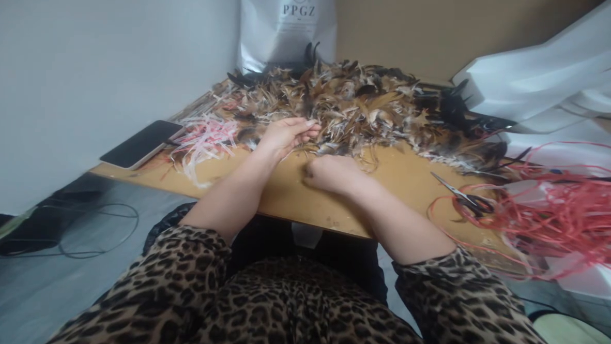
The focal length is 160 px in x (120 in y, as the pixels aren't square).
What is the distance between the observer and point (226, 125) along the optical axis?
1.255 ft

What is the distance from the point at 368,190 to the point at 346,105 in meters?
0.262

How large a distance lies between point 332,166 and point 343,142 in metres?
0.166

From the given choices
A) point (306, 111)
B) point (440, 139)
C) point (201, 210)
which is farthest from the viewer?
point (440, 139)

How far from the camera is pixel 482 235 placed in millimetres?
322

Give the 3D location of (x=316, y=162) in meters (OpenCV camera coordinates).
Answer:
(0.017, -0.020, 0.269)

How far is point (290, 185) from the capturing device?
33.1cm

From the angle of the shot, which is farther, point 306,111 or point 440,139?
point 440,139

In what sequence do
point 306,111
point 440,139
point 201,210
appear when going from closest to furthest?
point 201,210, point 306,111, point 440,139

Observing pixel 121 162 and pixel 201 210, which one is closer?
pixel 201 210

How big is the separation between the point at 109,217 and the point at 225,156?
1.035 m

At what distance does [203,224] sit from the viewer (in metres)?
0.218

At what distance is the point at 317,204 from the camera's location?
1.028 feet

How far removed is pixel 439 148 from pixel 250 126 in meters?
0.448

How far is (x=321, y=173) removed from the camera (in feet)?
0.832

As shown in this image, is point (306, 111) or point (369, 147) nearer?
point (306, 111)

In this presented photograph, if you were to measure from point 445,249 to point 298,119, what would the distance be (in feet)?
1.072

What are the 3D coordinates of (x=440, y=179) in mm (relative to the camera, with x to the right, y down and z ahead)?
(300, 21, 385)

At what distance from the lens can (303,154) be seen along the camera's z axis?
1.230 ft

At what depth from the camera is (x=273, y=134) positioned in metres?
0.268

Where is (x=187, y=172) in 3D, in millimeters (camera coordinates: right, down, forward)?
(-238, 2, 314)

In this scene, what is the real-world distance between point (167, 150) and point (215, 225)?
0.253 metres

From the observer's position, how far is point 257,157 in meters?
0.261
